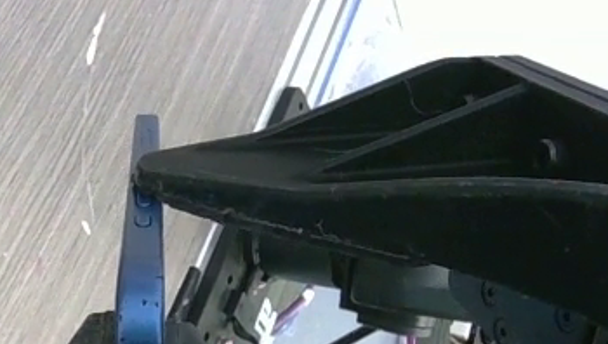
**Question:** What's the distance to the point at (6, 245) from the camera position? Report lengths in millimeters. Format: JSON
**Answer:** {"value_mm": 305}

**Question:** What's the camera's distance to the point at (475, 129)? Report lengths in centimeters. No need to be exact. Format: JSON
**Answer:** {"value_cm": 17}

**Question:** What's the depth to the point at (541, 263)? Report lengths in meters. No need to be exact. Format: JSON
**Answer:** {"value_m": 0.15}

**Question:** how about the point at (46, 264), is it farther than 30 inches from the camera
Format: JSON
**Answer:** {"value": false}

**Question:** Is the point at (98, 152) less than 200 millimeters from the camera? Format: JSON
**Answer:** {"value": false}

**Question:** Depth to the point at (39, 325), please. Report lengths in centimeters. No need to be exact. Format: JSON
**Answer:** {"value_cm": 33}

